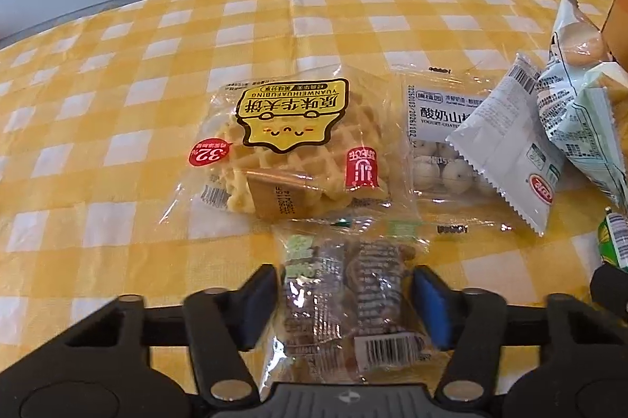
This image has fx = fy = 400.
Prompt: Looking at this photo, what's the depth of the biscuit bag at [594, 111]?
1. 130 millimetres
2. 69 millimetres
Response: 1

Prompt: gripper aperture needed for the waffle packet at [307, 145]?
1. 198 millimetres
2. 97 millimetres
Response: 2

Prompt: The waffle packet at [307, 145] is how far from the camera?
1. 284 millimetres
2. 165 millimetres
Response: 2

